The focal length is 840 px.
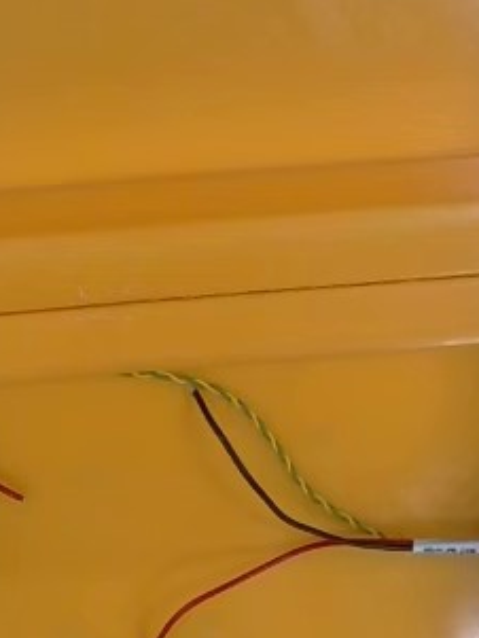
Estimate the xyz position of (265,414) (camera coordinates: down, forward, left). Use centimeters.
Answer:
(2.9, 25.3, -0.8)

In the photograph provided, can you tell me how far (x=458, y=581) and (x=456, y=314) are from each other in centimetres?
12.7

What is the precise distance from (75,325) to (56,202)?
0.171 feet

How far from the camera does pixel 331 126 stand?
0.237 metres

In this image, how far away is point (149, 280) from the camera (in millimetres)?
176

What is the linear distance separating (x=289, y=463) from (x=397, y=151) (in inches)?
3.68

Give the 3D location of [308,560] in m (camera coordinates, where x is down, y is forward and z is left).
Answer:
(0.078, 0.265, -0.022)

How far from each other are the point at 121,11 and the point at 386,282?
0.330 feet

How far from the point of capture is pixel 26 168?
0.227 metres

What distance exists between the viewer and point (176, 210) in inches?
7.54

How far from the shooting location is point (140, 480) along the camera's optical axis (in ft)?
0.826

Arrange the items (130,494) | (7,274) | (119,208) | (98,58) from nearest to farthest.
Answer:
(7,274)
(119,208)
(98,58)
(130,494)

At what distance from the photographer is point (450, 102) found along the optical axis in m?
0.240

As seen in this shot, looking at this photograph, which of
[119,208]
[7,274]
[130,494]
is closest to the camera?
[7,274]

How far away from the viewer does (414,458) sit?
26.2cm

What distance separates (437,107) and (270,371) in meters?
0.083

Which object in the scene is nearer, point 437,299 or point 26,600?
point 437,299

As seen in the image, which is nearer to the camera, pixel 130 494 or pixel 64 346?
pixel 64 346

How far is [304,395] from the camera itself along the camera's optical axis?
0.253 m

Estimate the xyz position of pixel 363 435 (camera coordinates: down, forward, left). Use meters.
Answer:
(0.036, 0.259, -0.038)

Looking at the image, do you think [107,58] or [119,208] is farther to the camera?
[107,58]

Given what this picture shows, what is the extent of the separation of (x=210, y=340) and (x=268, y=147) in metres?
0.076

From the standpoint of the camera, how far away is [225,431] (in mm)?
252
